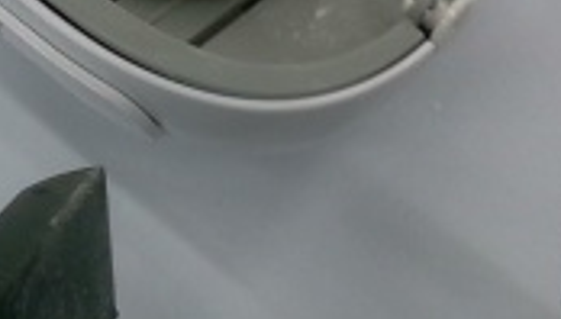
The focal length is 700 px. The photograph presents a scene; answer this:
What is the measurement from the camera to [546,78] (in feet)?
0.502

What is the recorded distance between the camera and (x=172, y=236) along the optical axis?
15.9 centimetres

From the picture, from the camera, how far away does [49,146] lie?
16.8cm

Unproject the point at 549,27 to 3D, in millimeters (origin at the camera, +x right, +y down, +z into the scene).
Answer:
(59, -29, 155)

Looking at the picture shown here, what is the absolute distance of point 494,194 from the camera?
15.0 centimetres

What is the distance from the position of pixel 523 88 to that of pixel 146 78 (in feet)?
0.274

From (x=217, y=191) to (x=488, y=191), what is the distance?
0.060 meters

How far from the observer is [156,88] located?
119 millimetres

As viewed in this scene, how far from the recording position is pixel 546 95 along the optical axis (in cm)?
15.2

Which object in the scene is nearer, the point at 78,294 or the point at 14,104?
the point at 78,294

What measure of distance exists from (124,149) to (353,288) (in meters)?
0.062

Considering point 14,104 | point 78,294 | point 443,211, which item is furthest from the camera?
point 14,104

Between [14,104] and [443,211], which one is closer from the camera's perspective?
[443,211]

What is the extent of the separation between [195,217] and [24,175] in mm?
44

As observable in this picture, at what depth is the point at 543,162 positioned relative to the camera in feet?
0.490

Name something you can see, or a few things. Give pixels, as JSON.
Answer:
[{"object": "grey soap dish", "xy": [282, 33]}]

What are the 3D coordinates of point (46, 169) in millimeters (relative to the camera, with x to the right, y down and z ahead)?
(-55, 2, 166)

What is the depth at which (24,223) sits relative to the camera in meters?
0.080
